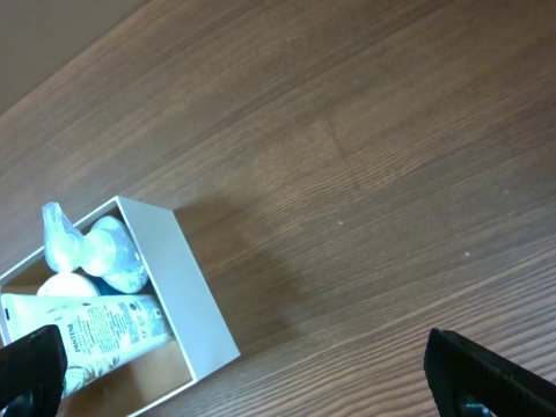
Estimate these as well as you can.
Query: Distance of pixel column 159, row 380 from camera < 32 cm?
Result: no
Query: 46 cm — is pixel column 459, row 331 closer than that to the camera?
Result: yes
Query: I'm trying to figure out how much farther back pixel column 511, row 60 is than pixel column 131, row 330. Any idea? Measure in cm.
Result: Pixel column 511, row 60 is 7.4 cm farther back.
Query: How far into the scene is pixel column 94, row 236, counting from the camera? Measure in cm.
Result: The camera is 31.3 cm from pixel column 94, row 236.
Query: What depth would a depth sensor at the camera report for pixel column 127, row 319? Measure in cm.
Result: About 30.5 cm from the camera.
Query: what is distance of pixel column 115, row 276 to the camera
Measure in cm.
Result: I'd say 32.7 cm.
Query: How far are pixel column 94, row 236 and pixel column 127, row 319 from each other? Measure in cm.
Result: Roughly 7.6 cm in a straight line.
